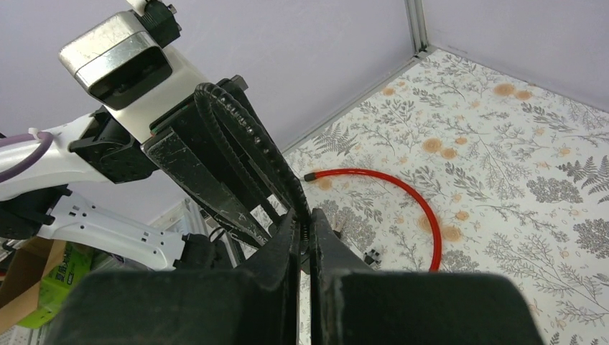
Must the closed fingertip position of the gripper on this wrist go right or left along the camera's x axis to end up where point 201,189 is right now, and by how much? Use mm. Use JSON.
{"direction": "left", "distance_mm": 65}

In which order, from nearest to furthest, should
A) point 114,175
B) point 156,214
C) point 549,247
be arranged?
point 114,175
point 549,247
point 156,214

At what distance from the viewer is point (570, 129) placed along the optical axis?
0.55 metres

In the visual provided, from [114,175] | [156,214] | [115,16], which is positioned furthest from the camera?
[156,214]

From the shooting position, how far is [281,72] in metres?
0.77

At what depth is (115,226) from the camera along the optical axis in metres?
0.47

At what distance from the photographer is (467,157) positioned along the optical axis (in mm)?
602

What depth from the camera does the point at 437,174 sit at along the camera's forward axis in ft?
1.99

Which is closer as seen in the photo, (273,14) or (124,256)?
(124,256)

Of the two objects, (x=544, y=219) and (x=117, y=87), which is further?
(x=544, y=219)

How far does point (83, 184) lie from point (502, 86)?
3.207 ft

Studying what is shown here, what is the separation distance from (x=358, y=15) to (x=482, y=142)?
433 millimetres

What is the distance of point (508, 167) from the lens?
0.56 meters

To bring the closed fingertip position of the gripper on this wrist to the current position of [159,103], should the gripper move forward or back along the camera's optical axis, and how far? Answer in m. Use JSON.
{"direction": "forward", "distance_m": 0.042}

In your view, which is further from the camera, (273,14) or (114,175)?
(273,14)

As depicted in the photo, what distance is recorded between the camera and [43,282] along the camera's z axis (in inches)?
28.21

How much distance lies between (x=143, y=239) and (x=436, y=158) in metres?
0.56

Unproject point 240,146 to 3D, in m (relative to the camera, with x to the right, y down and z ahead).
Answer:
(-0.047, -0.021, 0.218)

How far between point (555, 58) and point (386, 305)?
753 millimetres

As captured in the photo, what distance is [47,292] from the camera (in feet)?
2.41

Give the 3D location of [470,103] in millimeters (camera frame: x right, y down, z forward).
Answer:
(358, -158, 677)

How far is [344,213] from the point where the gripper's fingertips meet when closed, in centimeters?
49.6

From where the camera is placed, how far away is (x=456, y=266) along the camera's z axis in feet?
1.62

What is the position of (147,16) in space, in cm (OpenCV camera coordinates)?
(-8.3, -8.3, 16.0)

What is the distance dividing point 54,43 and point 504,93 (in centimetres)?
88.1

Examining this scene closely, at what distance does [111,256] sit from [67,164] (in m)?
0.62

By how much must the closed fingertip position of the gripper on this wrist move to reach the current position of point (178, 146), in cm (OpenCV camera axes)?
(-7.6, -3.6, 3.4)
